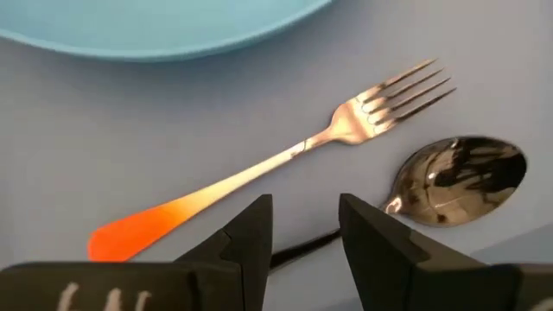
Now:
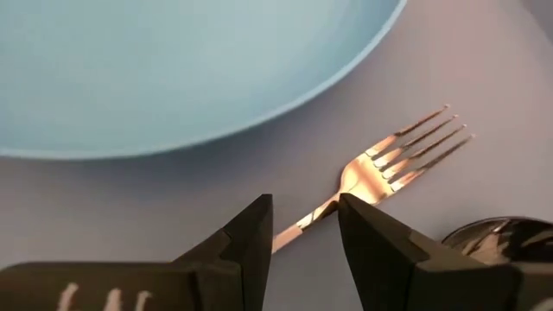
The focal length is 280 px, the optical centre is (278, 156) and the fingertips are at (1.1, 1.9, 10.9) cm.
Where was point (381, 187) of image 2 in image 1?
[366, 130]
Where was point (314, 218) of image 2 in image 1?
[306, 147]
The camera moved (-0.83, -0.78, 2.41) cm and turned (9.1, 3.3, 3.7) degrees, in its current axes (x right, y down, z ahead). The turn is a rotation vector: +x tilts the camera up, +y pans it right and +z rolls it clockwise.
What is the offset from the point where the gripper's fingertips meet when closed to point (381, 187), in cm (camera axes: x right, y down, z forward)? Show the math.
In image 1: (366, 130)
Lens distortion: small
Without the rotation = (366, 130) rotated by (-9.1, -3.3, -3.7) degrees = (348, 170)
Parallax in x = 348 - 381 = -33 px
Pixels from centre = 348 - 278 = 70 px
Depth = (focal length × move right - pixels from centre × move ahead) / parallax = (280 × (-0.83) - 70 × 2.41) / (-33) = (-232.4 - 168.7) / (-33) = -401.1 / (-33) = 12.2 cm
Right of the camera = (x - centre x) × depth / focal length = (381 - 278) × 12.2 / 280 = 4.5 cm
Down from the camera = (y - centre y) × depth / focal length = (187 - 156) × 12.2 / 280 = 1.4 cm
From the fingertips = (right, down, depth) - fingertips = (4.5, 1.4, 12.2) - (1.1, 1.9, 10.9) = (3.4, -0.5, 1.3) cm
Between the fingers? maybe
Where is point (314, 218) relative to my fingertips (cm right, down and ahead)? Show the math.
In image 1: (306, 147)
Lens distortion: small
Without the rotation = (306, 147) rotated by (-9.1, -3.3, -3.7) degrees = (291, 190)
Parallax in y = 190 - 218 = -28 px
Pixels from centre = 190 - 156 = 34 px
Depth = (focal length × move down - pixels from centre × move ahead) / parallax = (280 × (-0.78) - 34 × 2.41) / (-28) = (-218.4 - 81.94) / (-28) = -300.34 / (-28) = 10.7 cm
Right of the camera = (x - centre x) × depth / focal length = (314 - 278) × 10.7 / 280 = 1.4 cm
Down from the camera = (y - centre y) × depth / focal length = (218 - 156) × 10.7 / 280 = 2.4 cm
From the fingertips = (right, down, depth) - fingertips = (1.4, 2.4, 10.7) - (1.1, 1.9, 10.9) = (0.3, 0.5, -0.2) cm
Between the fingers? yes
